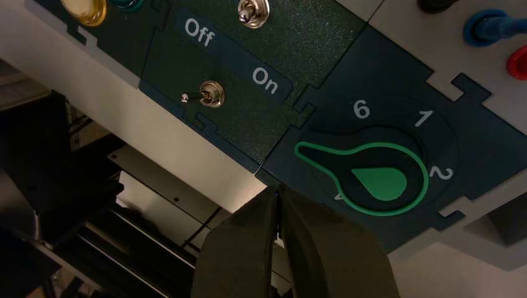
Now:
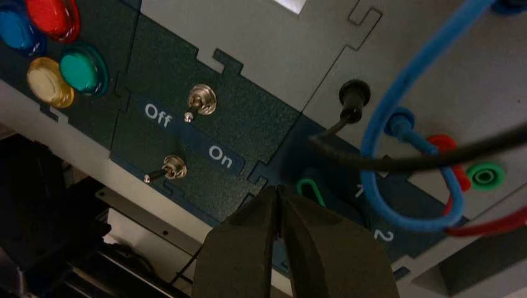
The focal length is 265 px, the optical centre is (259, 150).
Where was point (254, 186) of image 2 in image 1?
[298, 116]
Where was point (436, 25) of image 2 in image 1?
out of view
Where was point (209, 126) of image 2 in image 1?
[256, 43]
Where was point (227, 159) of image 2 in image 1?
[272, 83]
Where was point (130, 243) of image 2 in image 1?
[140, 208]
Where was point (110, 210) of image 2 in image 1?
[122, 173]
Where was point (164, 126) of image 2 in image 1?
[205, 46]
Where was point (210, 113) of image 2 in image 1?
[259, 26]
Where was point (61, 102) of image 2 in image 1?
[90, 20]
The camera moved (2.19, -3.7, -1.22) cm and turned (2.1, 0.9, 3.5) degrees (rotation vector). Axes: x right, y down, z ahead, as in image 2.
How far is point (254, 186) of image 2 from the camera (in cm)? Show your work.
In image 1: (298, 116)
Lens distortion: small
With the camera's turn undone = (298, 116) rotated by (-2.1, -0.9, -3.5) degrees = (292, 124)
Disparity in y = 124 − 186 = -62 px
Pixels from centre = 124 − 150 = -26 px
Depth = (focal length × move down − pixels from centre × move ahead) ÷ disparity = (265 × (-3.7) − (-26) × (-1.22)) ÷ (-62) = (-980.5 − 31.72) ÷ (-62) = -1012.22 ÷ (-62) = 16.3 cm
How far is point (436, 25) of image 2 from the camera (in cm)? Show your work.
In image 1: out of view, so can't triangulate
Depth by eye ≈ 10.0 cm
